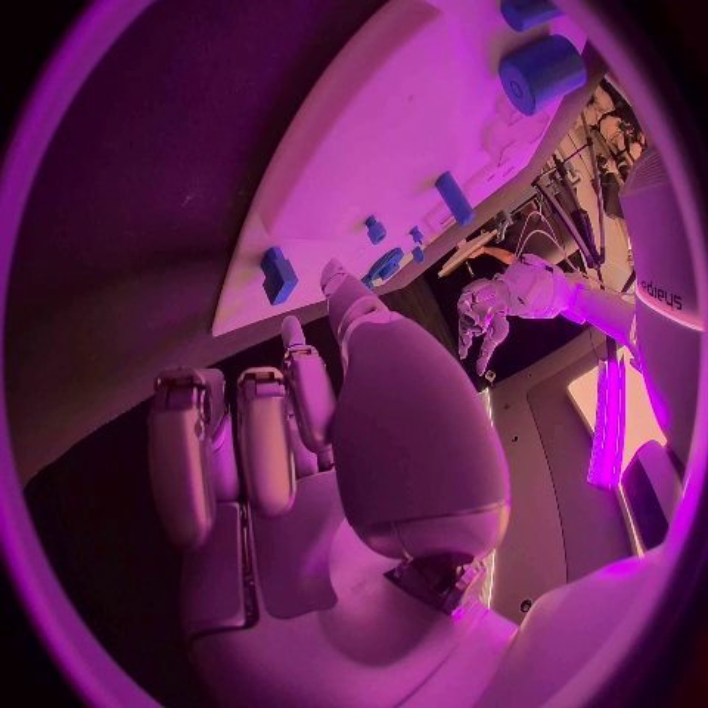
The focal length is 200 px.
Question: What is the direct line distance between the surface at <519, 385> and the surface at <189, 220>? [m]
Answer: 3.337 meters

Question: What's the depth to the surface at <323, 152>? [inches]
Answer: 2.4 inches

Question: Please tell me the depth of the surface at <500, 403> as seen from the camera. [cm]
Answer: 225.3 centimeters

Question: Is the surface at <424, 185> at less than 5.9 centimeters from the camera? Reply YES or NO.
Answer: NO

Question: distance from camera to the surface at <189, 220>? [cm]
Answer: 6.6 centimeters

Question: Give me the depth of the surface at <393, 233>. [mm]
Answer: 219 millimeters

